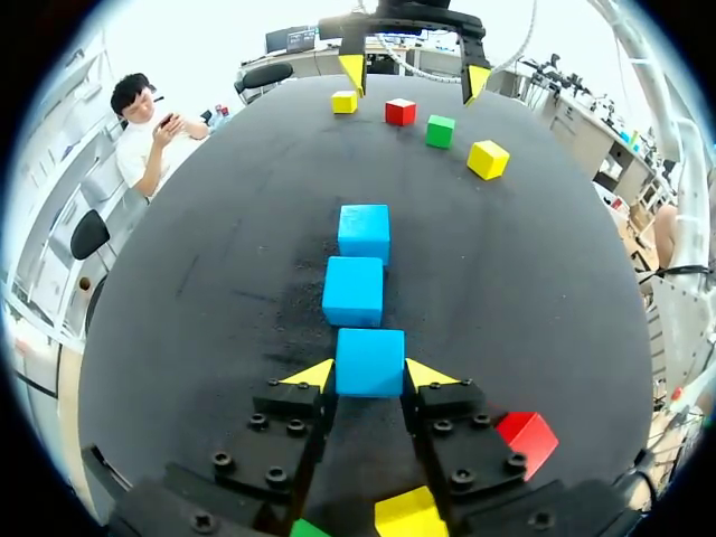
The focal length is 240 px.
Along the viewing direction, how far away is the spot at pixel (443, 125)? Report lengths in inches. 8.5 in
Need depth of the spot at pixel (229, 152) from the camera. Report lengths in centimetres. 26.0 cm
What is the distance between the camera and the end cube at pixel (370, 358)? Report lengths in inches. 4.0 in
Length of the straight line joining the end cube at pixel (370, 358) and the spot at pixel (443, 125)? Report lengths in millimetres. 248 mm
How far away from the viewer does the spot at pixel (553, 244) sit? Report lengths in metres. 0.171 m
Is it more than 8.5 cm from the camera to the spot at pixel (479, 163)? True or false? true
